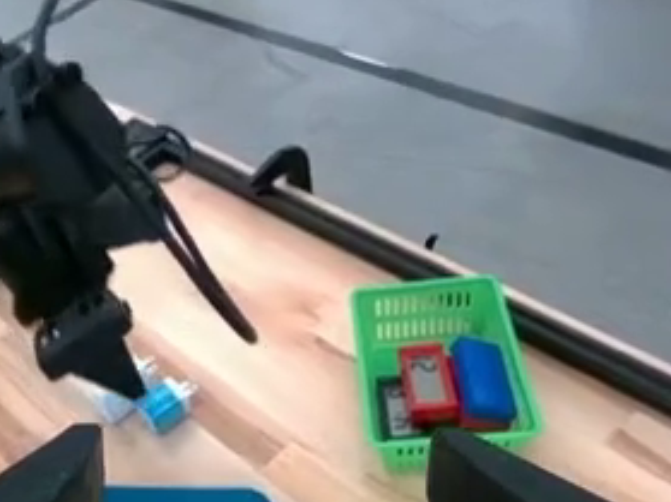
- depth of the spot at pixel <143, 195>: 42.6cm
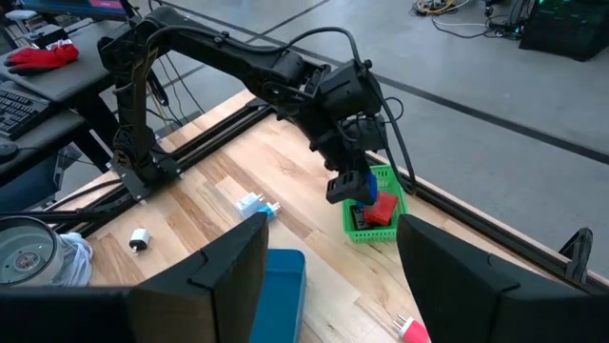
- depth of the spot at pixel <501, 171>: 172.5cm
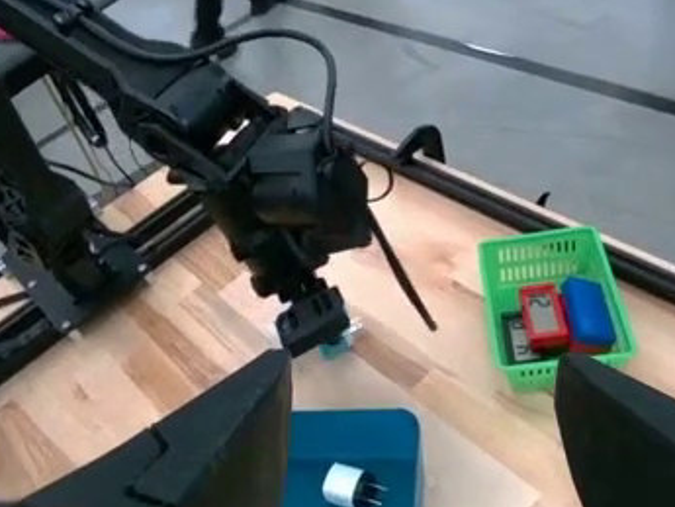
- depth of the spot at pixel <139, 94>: 43.3cm
